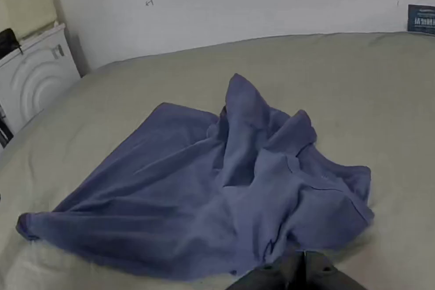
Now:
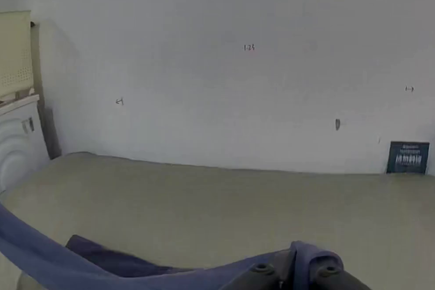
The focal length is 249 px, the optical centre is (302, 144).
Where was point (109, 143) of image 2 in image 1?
[140, 45]
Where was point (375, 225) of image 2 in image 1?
[401, 54]
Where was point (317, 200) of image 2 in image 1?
[346, 44]
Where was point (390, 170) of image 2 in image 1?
[411, 29]
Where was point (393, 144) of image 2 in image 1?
[411, 7]
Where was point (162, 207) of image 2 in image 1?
[205, 65]
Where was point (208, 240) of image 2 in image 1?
[254, 71]
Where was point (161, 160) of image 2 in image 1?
[194, 47]
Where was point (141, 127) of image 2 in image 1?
[172, 20]
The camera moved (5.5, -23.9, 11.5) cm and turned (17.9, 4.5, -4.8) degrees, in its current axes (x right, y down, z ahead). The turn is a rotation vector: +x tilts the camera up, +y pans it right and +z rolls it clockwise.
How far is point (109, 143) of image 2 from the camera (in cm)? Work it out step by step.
Match in image 1: (140, 45)
Lens distortion: too large to triangulate
Estimated depth ≈ 99.2 cm
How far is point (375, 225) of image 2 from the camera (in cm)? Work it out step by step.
Match in image 1: (401, 54)
Lens distortion: too large to triangulate
Estimated depth ≈ 63.1 cm
